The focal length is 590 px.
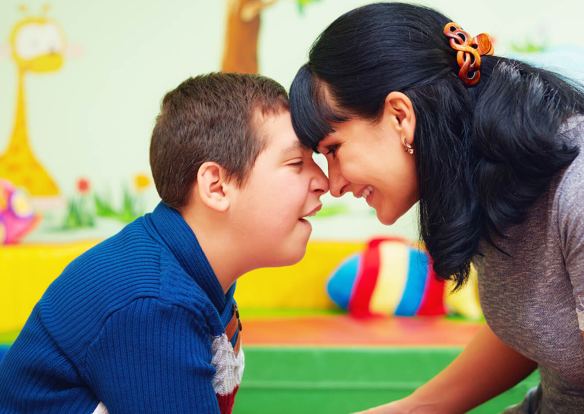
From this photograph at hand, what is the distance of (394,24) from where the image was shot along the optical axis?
0.87m

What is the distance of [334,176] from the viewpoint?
0.99 metres

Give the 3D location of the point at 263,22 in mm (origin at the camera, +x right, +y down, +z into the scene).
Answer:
(-134, -887, 2897)

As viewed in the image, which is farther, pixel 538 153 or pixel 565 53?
pixel 565 53

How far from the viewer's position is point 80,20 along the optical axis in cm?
288

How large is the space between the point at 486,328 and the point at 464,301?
4.29 ft

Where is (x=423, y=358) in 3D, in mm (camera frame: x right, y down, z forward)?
(457, 523, 2017)

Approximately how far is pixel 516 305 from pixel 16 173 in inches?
102

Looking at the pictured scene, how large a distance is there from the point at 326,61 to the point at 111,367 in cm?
54

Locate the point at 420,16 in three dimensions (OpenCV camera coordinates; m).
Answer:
(0.19, -0.28, 0.89)

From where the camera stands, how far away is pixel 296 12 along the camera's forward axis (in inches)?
114

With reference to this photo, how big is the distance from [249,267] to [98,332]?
0.32m

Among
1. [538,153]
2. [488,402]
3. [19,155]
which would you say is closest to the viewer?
[538,153]

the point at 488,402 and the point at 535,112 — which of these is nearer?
the point at 535,112

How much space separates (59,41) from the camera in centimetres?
287

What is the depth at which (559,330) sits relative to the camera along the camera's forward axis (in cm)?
82

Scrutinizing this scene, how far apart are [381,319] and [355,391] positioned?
1.33 feet

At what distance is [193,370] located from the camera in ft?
2.49

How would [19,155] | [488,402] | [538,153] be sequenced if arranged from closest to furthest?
[538,153] → [488,402] → [19,155]

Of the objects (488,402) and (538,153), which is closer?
(538,153)

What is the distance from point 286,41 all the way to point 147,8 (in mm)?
680

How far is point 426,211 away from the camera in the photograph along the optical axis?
3.00ft

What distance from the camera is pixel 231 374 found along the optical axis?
3.07ft
